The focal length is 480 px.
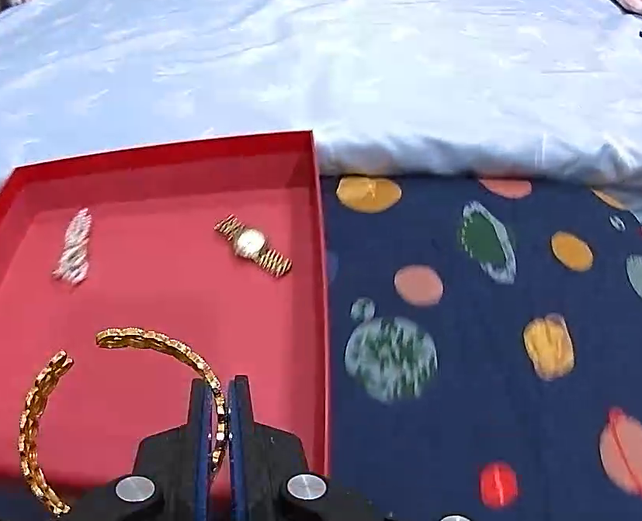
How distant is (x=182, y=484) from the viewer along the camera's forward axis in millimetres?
76

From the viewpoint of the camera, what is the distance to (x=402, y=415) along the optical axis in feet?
0.767

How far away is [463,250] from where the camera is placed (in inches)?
12.24

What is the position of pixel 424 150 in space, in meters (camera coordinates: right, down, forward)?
(0.079, -0.081, 0.346)

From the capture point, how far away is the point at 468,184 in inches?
14.08

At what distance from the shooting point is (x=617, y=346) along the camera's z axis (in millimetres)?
257

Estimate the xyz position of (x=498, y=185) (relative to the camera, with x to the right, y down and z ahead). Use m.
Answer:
(0.141, -0.058, 0.358)

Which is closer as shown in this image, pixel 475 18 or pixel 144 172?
pixel 144 172

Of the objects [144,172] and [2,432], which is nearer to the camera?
[2,432]

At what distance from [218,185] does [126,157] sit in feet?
0.236

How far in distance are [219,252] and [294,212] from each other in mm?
61

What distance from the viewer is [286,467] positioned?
0.087 meters

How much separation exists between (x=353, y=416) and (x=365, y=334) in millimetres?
51

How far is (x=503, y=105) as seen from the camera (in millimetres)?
378

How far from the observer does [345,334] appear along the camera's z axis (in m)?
0.268

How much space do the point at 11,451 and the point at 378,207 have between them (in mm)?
286

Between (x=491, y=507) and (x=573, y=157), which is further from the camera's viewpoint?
(x=573, y=157)

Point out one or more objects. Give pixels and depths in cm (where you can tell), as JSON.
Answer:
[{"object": "gold watch", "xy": [254, 244], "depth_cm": 30.6}, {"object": "red tray", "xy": [320, 298]}, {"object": "gold open bangle", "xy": [29, 423]}, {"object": "small silver-white chain", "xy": [75, 248]}, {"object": "pale blue pillow", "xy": [335, 50], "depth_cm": 45.1}]
